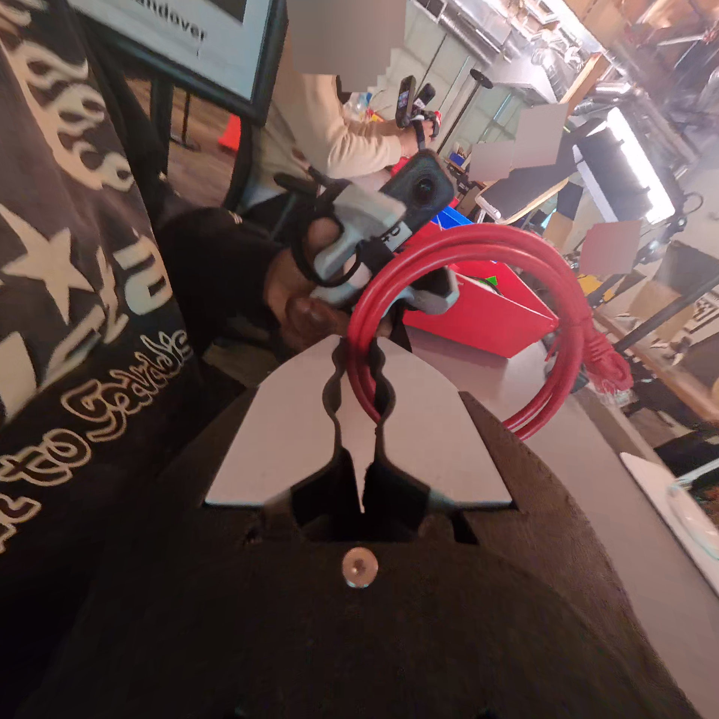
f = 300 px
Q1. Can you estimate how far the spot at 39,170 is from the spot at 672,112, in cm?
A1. 642.8 cm

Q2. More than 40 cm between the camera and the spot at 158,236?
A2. no

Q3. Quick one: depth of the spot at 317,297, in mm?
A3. 211 mm

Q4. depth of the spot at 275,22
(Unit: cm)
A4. 36.7 cm

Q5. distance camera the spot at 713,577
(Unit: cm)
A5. 39.3 cm

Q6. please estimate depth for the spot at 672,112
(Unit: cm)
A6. 389.8 cm

